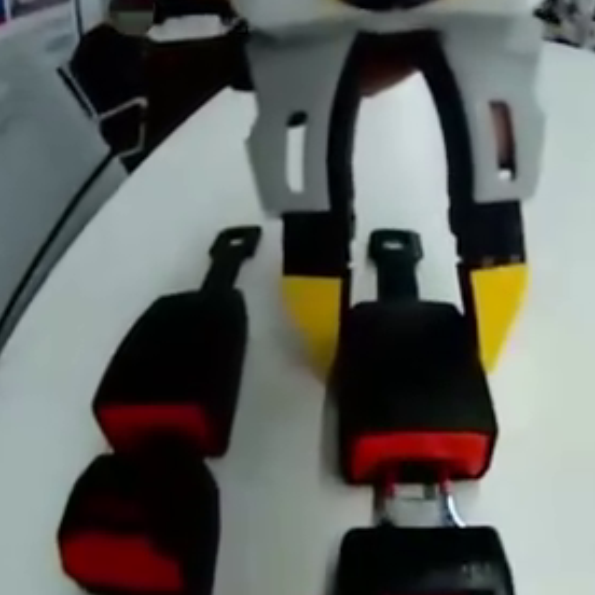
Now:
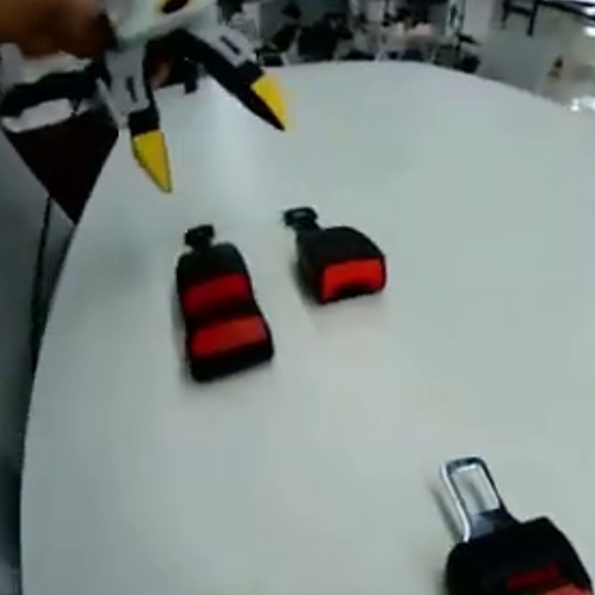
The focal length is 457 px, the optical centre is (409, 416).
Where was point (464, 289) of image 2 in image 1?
out of view
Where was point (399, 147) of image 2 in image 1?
[588, 159]
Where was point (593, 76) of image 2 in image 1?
out of view
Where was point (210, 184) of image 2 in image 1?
hidden
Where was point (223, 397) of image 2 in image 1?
out of view
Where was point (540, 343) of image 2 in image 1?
out of view
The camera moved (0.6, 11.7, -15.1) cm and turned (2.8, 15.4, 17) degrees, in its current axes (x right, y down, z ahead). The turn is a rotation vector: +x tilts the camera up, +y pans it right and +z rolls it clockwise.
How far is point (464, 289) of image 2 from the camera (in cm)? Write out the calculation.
In image 1: out of view, so can't triangulate
Estimated depth: about 32.5 cm
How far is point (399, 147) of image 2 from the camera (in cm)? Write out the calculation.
In image 1: (588, 159)
Lens distortion: too large to triangulate
Estimated depth: about 55.7 cm
